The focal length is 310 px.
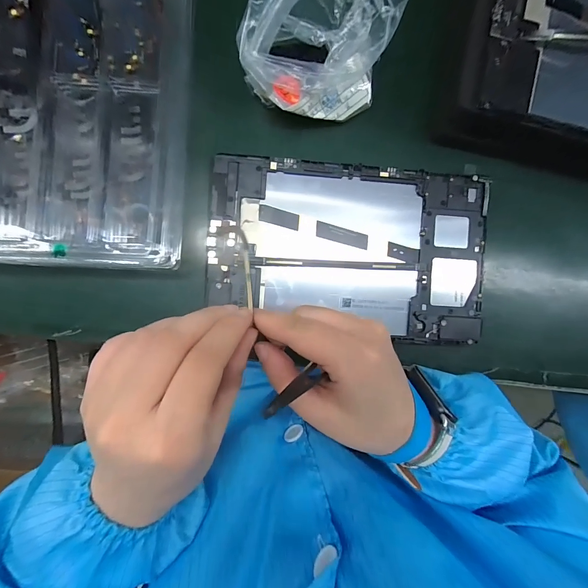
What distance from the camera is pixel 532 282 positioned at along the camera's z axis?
310 mm

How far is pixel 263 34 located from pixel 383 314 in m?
0.244

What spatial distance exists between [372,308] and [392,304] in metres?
0.019

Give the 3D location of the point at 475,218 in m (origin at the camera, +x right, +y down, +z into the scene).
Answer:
(0.162, -0.067, 0.278)

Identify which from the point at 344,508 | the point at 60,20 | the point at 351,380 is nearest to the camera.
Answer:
the point at 351,380

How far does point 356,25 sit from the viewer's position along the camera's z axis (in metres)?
0.250

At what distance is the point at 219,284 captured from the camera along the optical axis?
260 mm

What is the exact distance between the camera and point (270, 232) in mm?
265

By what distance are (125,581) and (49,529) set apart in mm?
52

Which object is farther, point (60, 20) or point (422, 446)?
point (60, 20)

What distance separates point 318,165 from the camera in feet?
0.875

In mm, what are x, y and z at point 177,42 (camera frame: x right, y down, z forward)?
(-97, -210, 261)

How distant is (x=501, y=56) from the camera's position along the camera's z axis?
0.247 metres

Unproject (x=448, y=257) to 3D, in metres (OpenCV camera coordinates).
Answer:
(0.138, -0.033, 0.278)

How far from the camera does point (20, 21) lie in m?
0.238

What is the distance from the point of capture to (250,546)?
206 millimetres

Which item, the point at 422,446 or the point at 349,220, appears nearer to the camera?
the point at 422,446

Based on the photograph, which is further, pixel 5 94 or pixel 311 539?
pixel 5 94

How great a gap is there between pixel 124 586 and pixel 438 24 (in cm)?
49.3

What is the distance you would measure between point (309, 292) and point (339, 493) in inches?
6.11

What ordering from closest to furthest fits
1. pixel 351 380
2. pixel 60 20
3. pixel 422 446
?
pixel 351 380 < pixel 422 446 < pixel 60 20

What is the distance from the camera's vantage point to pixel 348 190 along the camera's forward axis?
27.1cm

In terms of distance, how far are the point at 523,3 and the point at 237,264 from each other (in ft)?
1.007
